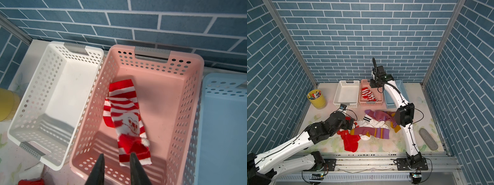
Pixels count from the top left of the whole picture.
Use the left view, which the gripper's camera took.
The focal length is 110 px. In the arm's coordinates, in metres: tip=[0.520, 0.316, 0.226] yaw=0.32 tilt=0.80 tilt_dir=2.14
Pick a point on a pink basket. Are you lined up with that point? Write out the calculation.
Pink basket: at (198, 81)
Spot straight below the gripper: (132, 142)
Offset right in the picture ~ 0.141 m
Offset up in the picture ~ 0.115 m
Picture right, in the arm's axes = (cos(yaw), sin(yaw)) = (cos(0.32), sin(0.32)) = (0.949, 0.315)
Picture up, in the arm's axes = (-sin(yaw), cos(yaw)) = (-0.315, 0.949)
Move = offset right * picture right + offset up * picture up = 0.141 * (0.949, 0.315) + 0.115 * (-0.315, 0.949) = (0.098, 0.154) m
New position = tip + move = (0.520, 0.316) + (0.098, 0.154) = (0.618, 0.470) m
Length of the move = sqrt(0.098**2 + 0.154**2) = 0.183 m
Lined up (within 0.02 m)? 0.183 >= 0.02, so no
